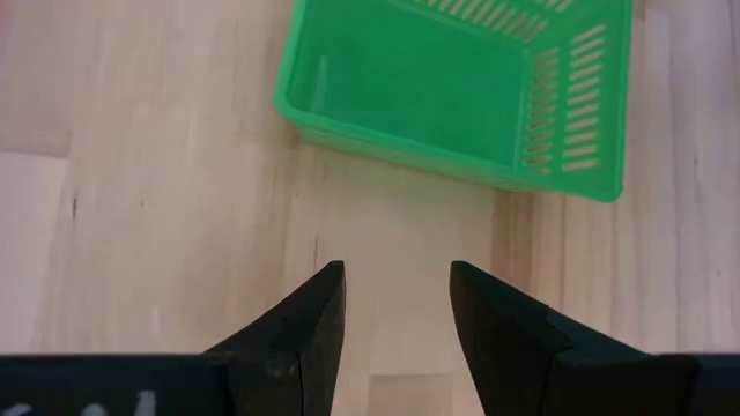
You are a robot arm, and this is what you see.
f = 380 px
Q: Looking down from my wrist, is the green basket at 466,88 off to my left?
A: no
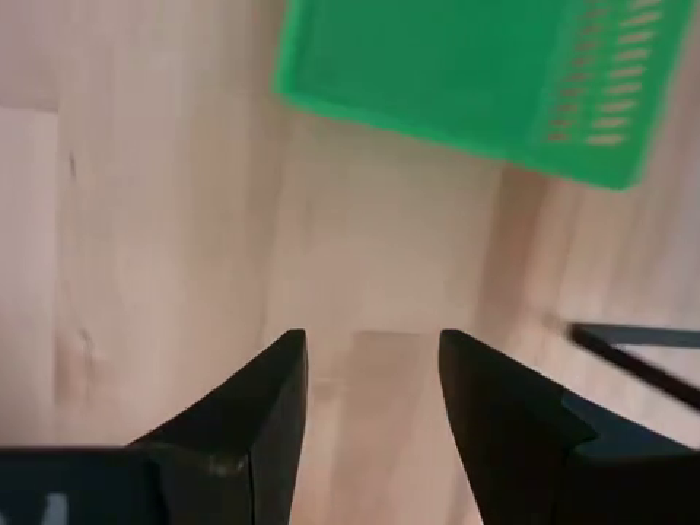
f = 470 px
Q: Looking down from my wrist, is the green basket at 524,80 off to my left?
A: no
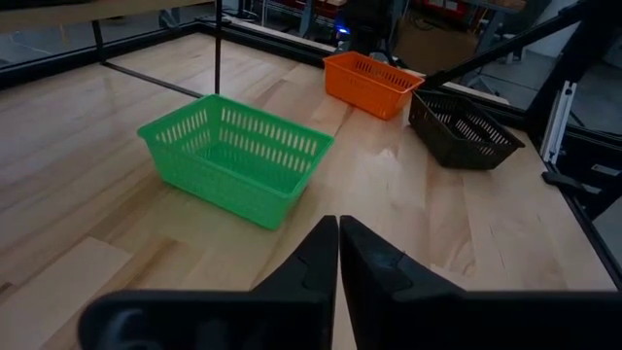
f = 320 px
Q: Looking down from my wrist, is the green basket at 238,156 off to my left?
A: yes
